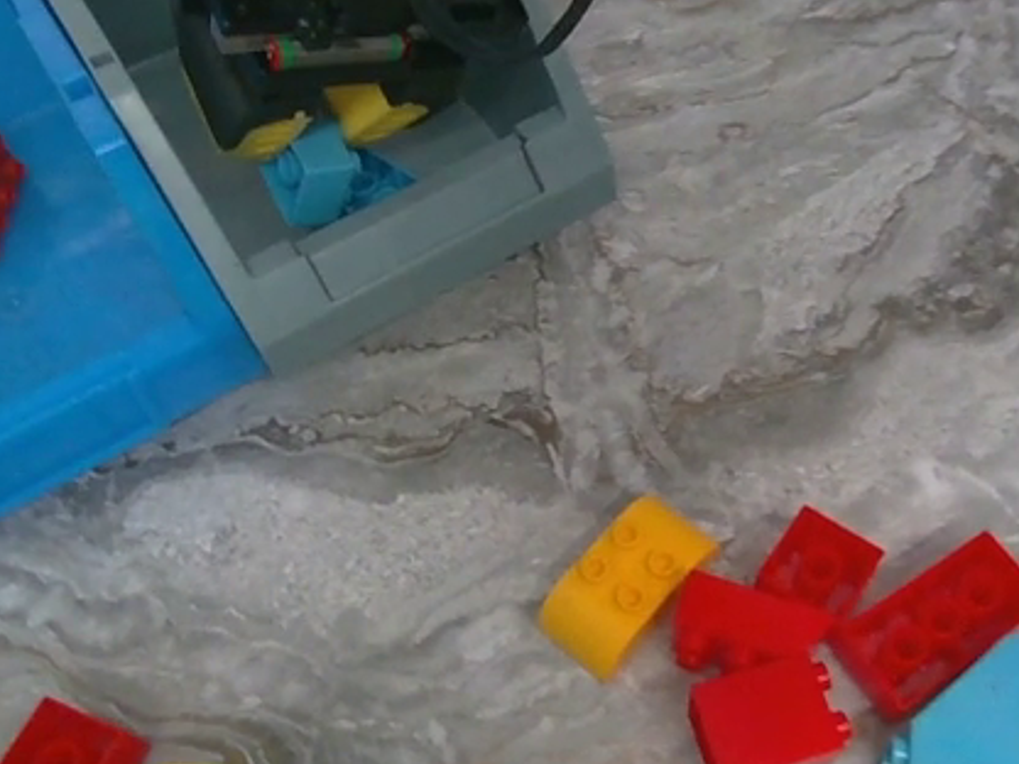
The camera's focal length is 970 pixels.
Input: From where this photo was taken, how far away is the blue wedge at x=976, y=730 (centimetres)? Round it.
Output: 28 cm
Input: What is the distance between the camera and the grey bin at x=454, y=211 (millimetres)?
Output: 359 mm
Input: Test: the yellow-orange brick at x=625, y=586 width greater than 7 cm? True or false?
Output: false
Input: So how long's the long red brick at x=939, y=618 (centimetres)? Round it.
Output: 7 cm
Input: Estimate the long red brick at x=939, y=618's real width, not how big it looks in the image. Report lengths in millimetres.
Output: 32 mm
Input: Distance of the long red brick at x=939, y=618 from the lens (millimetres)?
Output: 308 mm
